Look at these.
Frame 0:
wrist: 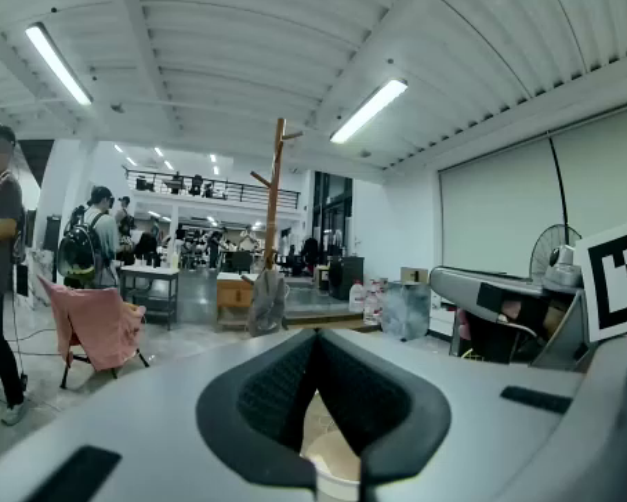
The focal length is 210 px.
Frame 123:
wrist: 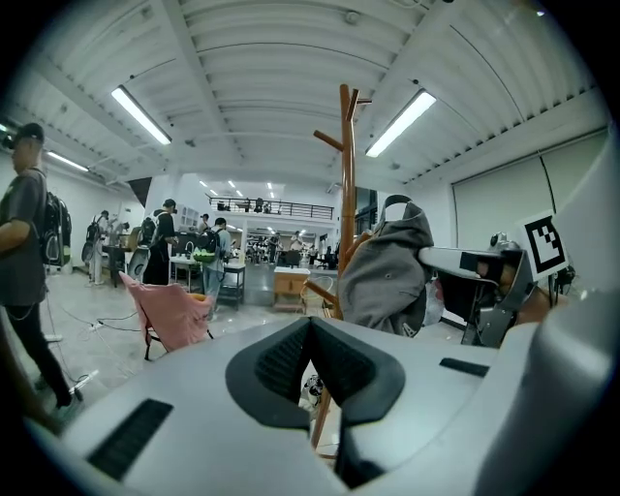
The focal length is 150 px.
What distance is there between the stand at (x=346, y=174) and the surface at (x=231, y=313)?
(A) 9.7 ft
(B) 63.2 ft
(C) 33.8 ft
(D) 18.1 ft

(A) 9.7 ft

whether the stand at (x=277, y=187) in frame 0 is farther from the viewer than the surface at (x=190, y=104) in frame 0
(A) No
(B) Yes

(A) No

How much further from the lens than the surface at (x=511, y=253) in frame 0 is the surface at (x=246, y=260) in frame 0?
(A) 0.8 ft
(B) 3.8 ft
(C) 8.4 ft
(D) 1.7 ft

(C) 8.4 ft

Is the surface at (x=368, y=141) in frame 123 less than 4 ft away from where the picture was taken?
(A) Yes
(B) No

(B) No

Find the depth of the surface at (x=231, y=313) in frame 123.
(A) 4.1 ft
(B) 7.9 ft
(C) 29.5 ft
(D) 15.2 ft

(B) 7.9 ft

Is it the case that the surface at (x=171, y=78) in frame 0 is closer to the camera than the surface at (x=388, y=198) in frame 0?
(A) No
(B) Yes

(B) Yes

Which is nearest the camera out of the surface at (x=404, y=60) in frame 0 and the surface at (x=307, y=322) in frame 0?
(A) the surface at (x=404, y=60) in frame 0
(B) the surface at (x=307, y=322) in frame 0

(A) the surface at (x=404, y=60) in frame 0

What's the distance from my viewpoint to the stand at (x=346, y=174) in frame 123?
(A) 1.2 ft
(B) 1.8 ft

(A) 1.2 ft

